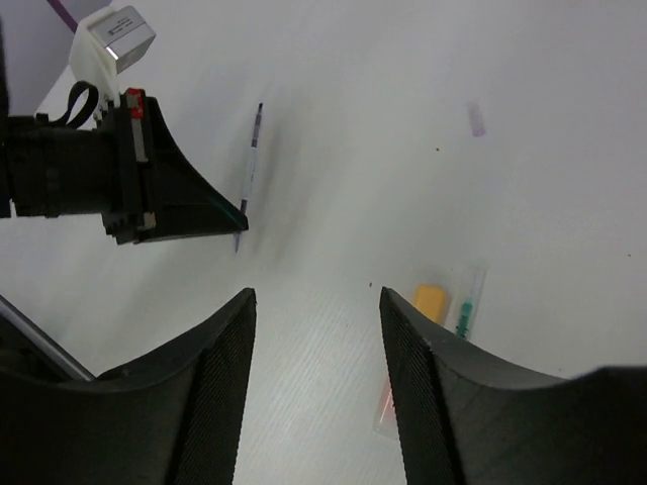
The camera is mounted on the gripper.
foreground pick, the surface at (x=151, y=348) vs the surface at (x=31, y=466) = the surface at (x=31, y=466)
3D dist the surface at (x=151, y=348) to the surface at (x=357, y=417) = 21.1 cm
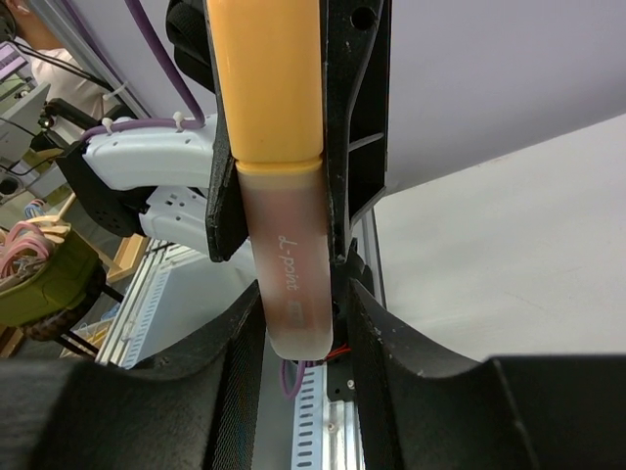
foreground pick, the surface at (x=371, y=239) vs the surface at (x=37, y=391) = the surface at (x=37, y=391)
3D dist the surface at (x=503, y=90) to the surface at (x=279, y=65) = 63.5 cm
